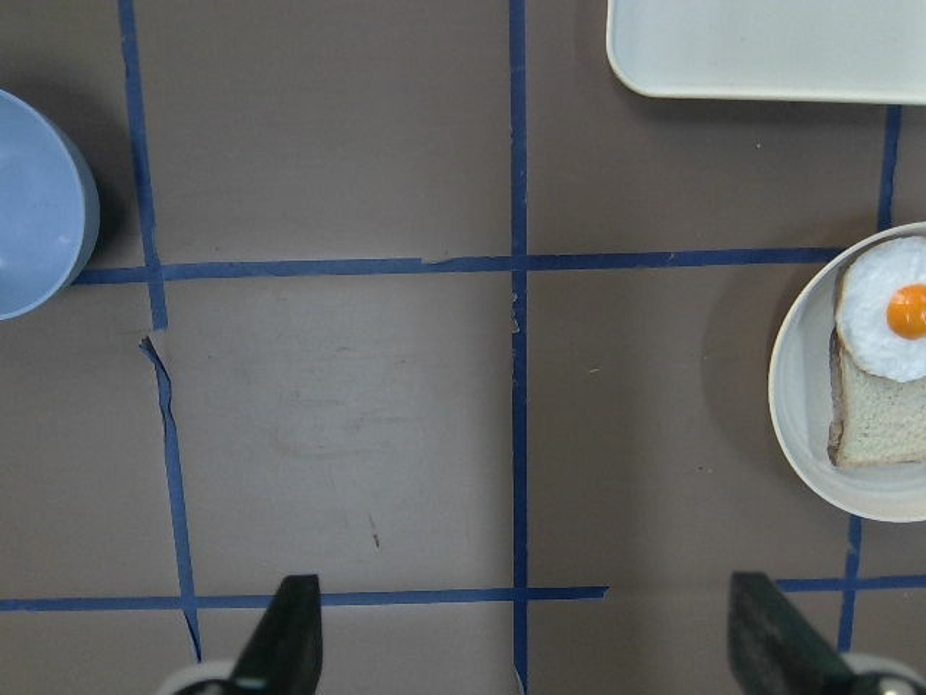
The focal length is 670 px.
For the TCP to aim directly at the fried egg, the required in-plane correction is 24.9 centimeters to the right and 6.0 centimeters up.
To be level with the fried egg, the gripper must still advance 27.5 centimeters.
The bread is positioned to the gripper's right.
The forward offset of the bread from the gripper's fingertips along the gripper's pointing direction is 29.0 centimeters.
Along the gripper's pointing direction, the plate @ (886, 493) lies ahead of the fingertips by 30.1 centimeters.
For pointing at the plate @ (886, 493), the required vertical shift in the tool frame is down.
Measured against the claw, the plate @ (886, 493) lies right.
